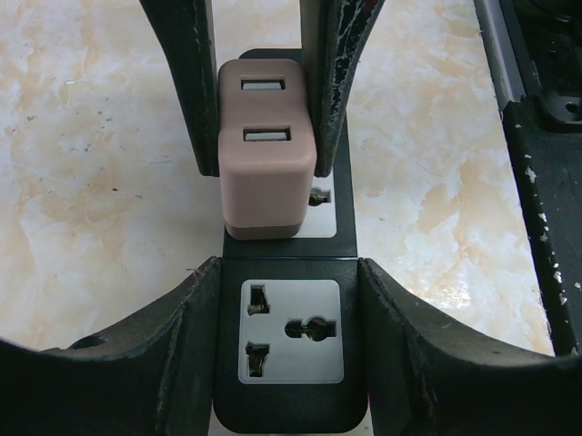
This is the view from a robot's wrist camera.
Pixel <89, 194> is at a depth of 19.2 cm.
Subtracting the depth of pixel <396, 178> from that of pixel <138, 64> gives 3.4 cm.
From the lens, pixel <476, 203> is about 19.3 cm away.
The straight-line distance between pixel <396, 178> and pixel <476, 203> is 4.1 cm.
Comparing pixel <454, 377> and pixel <14, 52>, the more distant object is pixel <14, 52>.
The range from the camera to pixel <267, 116> is 10.5 cm.
